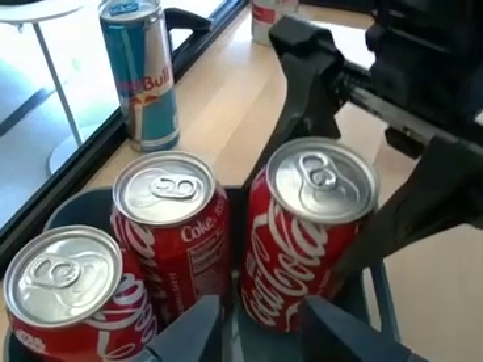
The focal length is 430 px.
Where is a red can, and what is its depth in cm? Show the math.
Pixel: (83, 320)
Opposite edges: (34, 351), (127, 250)
Apparent size = sqrt((127 - 34)^2 + (351 - 250)^2) = 137 px
Real size ≈ 6.0 cm
Depth = focal length * real size / apparent size = 430 * 6.0 / 137 = 18.8 cm
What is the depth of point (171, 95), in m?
0.39
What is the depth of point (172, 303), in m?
0.24
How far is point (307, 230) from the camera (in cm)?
20.1
